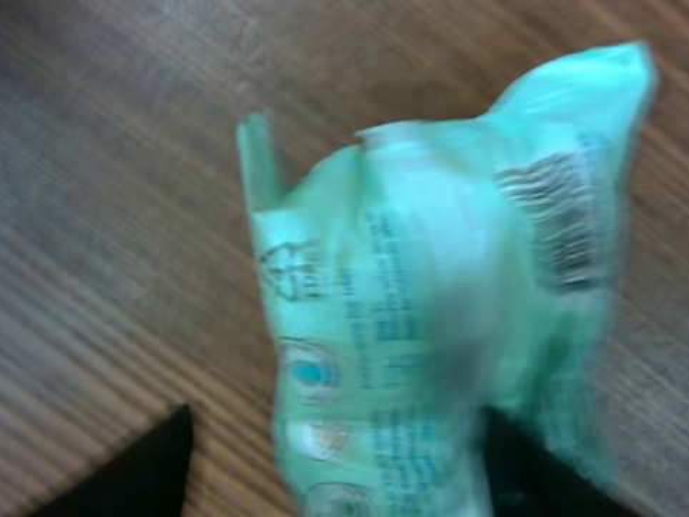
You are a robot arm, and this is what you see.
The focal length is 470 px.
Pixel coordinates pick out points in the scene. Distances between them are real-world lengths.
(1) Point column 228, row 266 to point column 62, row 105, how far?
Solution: 2.2 in
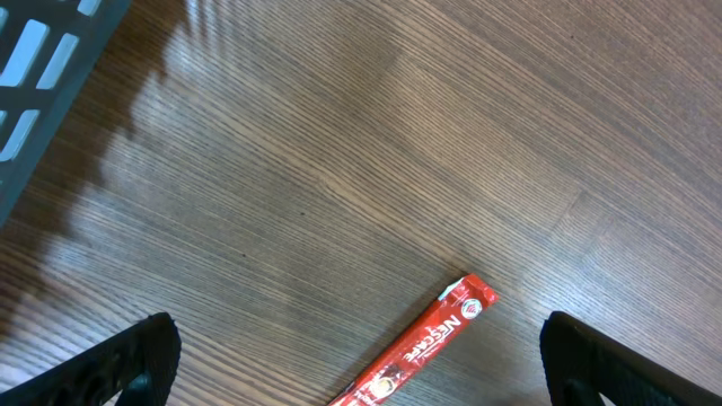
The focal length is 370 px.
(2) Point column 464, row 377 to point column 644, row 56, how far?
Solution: 10.4 in
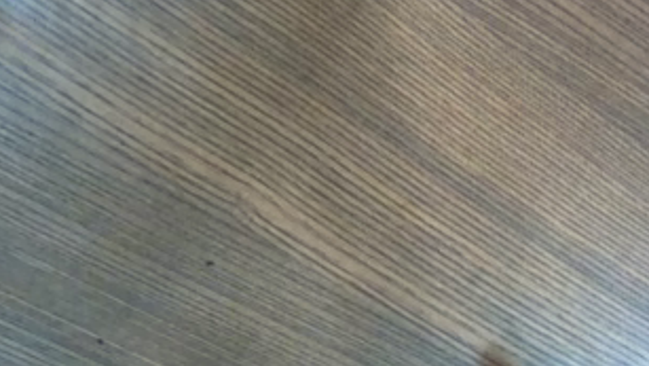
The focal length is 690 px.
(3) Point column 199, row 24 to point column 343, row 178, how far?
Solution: 2.7 in
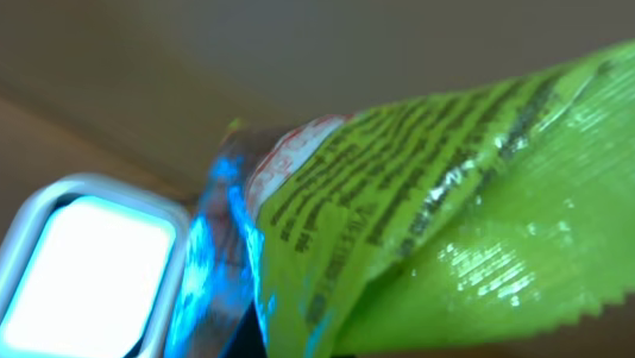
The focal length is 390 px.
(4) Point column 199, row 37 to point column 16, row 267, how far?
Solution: 6.1 in
